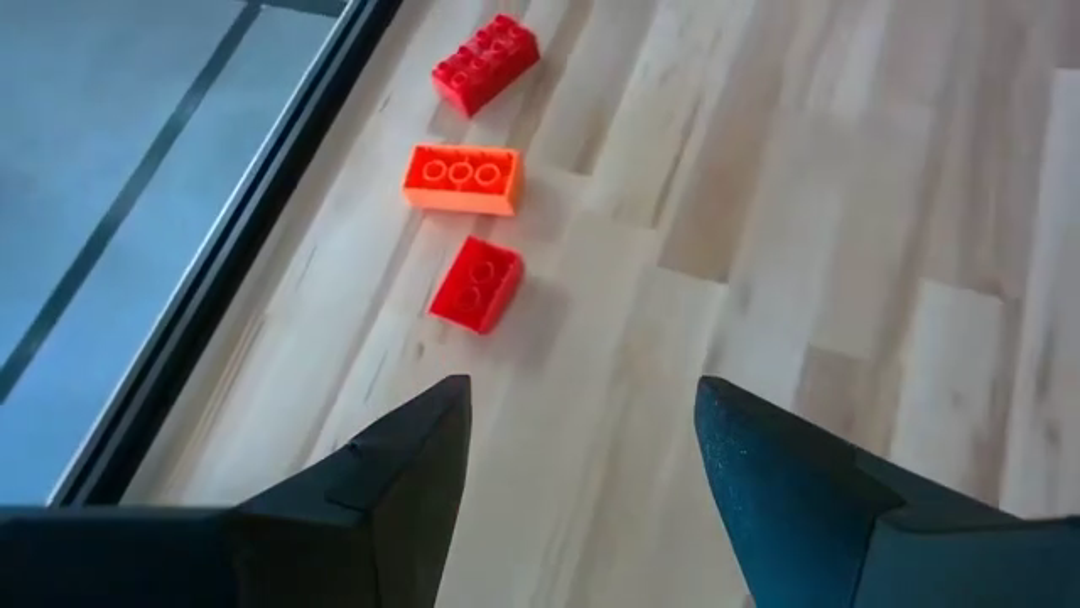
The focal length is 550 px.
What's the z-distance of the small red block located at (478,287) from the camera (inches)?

About 11.2 in

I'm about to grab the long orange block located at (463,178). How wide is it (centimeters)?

About 3.8 cm

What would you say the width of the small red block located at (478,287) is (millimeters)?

About 35 mm

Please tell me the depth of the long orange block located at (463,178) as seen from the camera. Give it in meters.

About 0.319 m

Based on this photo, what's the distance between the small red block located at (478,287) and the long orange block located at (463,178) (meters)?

About 0.075 m

